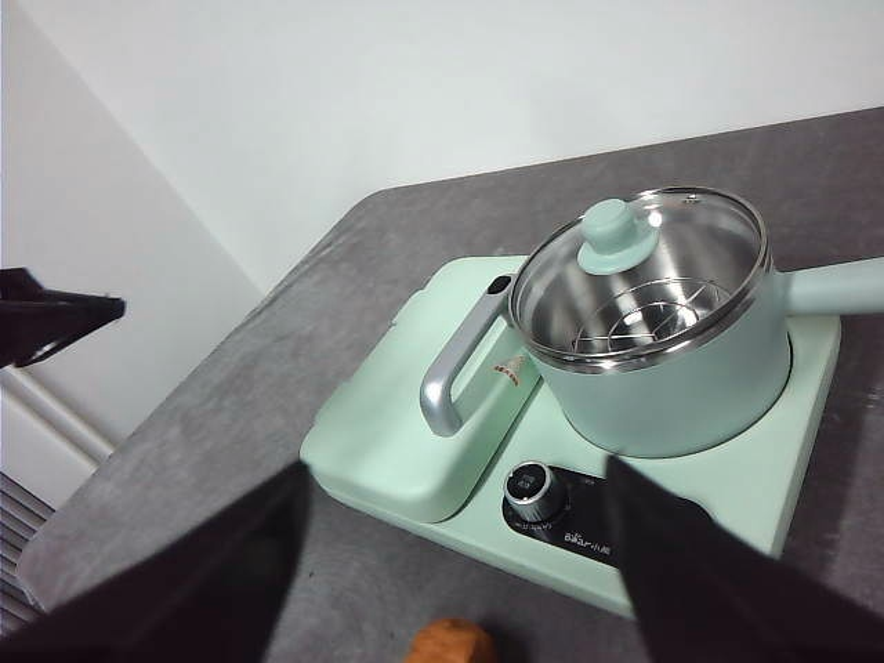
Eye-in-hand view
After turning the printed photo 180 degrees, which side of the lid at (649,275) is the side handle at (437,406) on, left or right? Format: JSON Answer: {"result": "right"}
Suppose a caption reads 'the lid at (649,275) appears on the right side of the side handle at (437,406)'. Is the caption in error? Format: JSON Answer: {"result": "no"}
